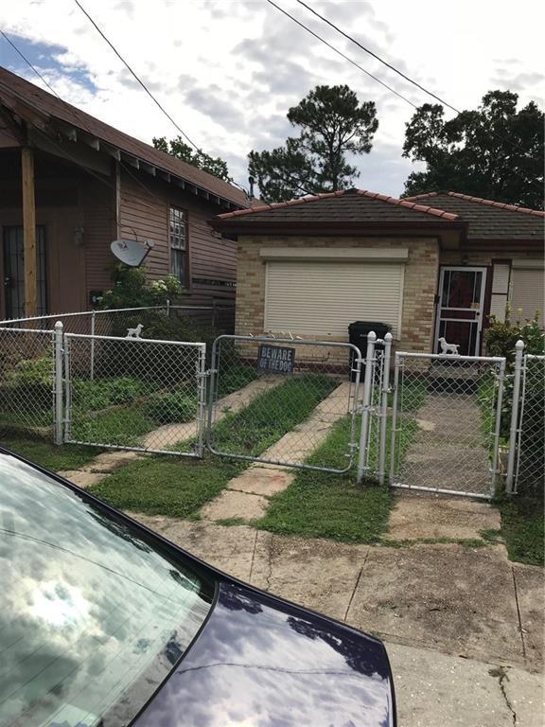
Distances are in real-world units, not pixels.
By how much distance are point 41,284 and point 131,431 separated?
6.53 metres

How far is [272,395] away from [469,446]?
314 centimetres

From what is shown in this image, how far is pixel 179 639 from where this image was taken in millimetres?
1487

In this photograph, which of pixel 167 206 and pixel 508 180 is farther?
pixel 508 180

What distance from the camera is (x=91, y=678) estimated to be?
1274 millimetres

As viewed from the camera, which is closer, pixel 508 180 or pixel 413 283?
pixel 413 283

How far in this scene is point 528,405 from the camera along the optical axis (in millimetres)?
4699

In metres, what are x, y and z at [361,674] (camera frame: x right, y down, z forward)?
(0.24, 0.83, 1.49)

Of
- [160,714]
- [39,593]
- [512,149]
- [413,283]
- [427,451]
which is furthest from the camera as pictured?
[512,149]

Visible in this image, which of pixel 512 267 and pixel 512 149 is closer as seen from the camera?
pixel 512 267

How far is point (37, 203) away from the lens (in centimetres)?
1144

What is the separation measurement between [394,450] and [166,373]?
4.92m

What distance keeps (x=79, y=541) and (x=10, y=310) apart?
11.9 meters

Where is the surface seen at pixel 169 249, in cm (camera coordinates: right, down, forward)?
(-241, -268, 1316)

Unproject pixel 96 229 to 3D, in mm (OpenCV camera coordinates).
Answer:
(-3495, -2666, 11148)

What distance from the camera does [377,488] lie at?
16.5ft

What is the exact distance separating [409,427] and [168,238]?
26.9 feet

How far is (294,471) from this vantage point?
546 centimetres

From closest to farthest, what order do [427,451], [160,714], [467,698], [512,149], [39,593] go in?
[160,714], [39,593], [467,698], [427,451], [512,149]

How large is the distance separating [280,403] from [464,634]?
5333 millimetres

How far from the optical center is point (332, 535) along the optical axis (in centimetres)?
407

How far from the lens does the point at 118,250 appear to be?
10.3 metres

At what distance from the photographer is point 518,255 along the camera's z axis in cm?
1232
